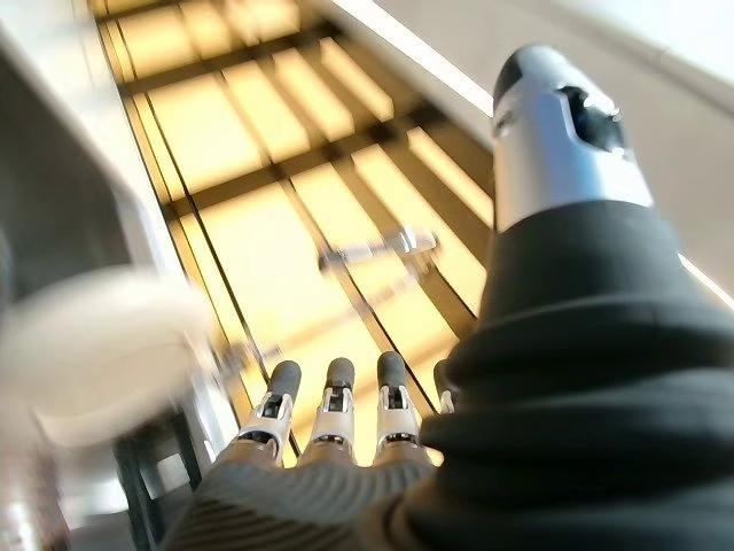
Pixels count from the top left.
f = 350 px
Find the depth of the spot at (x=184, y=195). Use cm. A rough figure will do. 73 cm
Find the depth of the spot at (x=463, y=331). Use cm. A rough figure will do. 60 cm
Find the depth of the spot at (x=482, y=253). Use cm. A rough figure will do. 67 cm
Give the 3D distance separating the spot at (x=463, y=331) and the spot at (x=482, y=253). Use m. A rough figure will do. 0.17 m
